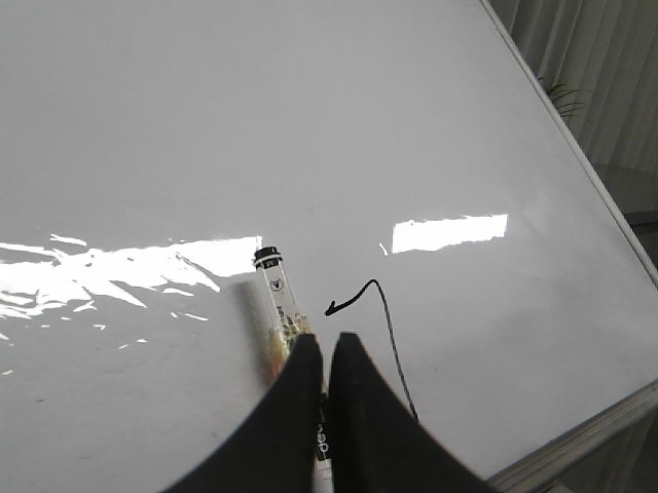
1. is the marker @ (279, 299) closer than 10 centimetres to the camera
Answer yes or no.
No.
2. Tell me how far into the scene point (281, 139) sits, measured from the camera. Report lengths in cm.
34.6 centimetres.
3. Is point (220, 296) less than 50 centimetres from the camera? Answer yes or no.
Yes.
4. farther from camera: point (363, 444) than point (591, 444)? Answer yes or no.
No.
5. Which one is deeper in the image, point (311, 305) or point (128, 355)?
Point (311, 305).
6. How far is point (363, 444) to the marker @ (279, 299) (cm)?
20.4 centimetres.
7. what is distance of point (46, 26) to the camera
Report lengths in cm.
28.8 centimetres.
